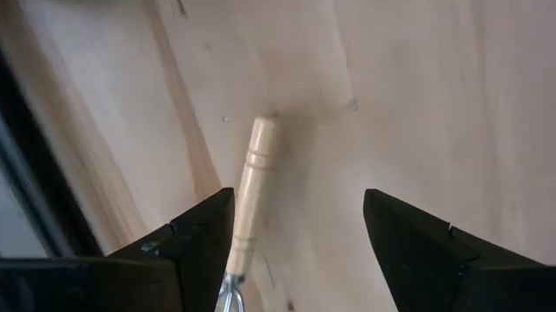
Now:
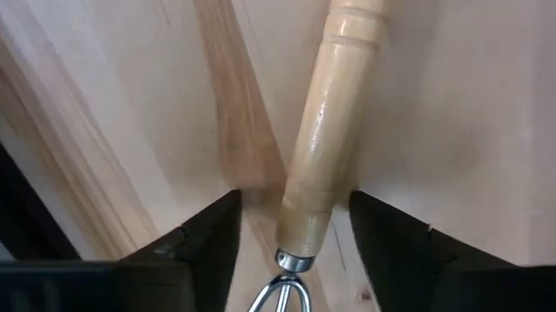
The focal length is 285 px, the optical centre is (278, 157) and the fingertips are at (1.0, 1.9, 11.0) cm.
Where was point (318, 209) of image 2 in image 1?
[244, 246]
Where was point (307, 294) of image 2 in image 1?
[242, 302]
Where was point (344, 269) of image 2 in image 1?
[273, 286]
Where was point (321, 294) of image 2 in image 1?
[259, 302]
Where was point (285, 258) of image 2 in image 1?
[228, 276]
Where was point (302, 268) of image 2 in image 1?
[238, 282]
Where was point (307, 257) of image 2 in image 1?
[240, 275]
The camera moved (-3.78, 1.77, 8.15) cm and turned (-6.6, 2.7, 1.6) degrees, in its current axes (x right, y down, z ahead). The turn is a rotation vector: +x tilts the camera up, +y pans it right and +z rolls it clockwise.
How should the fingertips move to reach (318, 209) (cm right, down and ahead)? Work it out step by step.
In image 1: (244, 246)
Lens distortion: small
Without the rotation = (244, 246) rotated by (6.6, -2.7, -1.6) degrees = (233, 213)
Disparity in x = 233 - 318 = -85 px
Pixels from centre = 233 - 278 = -45 px
Depth = (focal length * move right - pixels from centre * move ahead) / disparity = (285 * (-3.78) - (-45) * 8.15) / (-85) = (-1077.3 - (-366.75)) / (-85) = -710.55 / (-85) = 8.4 cm
Right of the camera = (x - centre x) * depth / focal length = (318 - 278) * 8.4 / 285 = 1.2 cm
Down from the camera = (y - centre y) * depth / focal length = (209 - 157) * 8.4 / 285 = 1.5 cm
From the fingertips = (right, down, depth) - fingertips = (1.2, 1.5, 8.4) - (1.0, 1.9, 11.0) = (0.2, -0.4, -2.6) cm
Would the fingertips close on that exact spot? maybe
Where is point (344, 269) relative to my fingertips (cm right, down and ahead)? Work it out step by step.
In image 1: (273, 286)
Lens distortion: small
Without the rotation = (273, 286) rotated by (6.6, -2.7, -1.6) degrees = (263, 249)
Disparity in x = 263 - 344 = -81 px
Pixels from centre = 263 - 278 = -15 px
Depth = (focal length * move right - pixels from centre * move ahead) / disparity = (285 * (-3.78) - (-15) * 8.15) / (-81) = (-1077.3 - (-122.25)) / (-81) = -955.05 / (-81) = 11.8 cm
Right of the camera = (x - centre x) * depth / focal length = (344 - 278) * 11.8 / 285 = 2.7 cm
Down from the camera = (y - centre y) * depth / focal length = (269 - 157) * 11.8 / 285 = 4.6 cm
From the fingertips = (right, down, depth) - fingertips = (2.7, 4.6, 11.8) - (1.0, 1.9, 11.0) = (1.7, 2.7, 0.8) cm
Would the fingertips close on that exact spot? no
